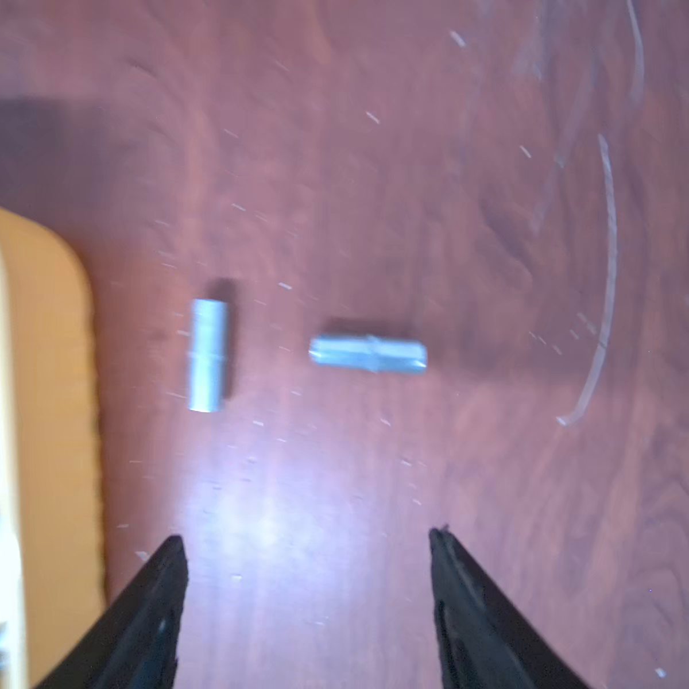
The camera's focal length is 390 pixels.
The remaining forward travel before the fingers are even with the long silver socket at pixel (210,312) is ten centimetres.
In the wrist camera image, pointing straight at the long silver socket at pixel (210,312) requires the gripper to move up.
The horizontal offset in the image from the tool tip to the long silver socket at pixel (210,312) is five centimetres left.
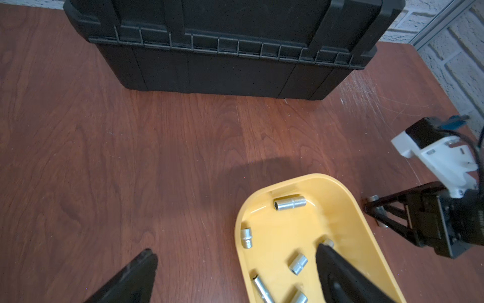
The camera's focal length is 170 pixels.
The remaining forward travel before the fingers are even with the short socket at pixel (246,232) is ten centimetres.
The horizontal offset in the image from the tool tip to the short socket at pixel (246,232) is one centimetre right.
